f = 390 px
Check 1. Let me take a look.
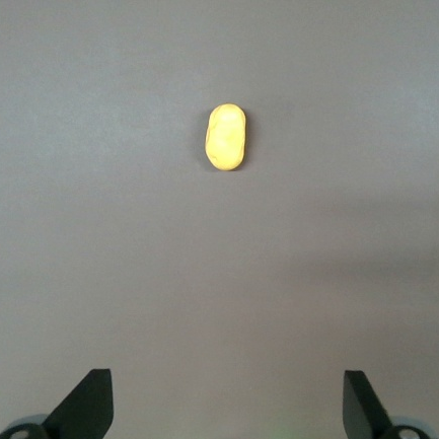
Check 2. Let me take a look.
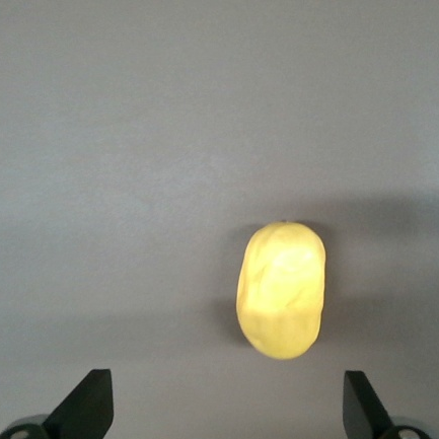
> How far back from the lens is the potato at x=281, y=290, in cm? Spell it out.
twenty-two centimetres
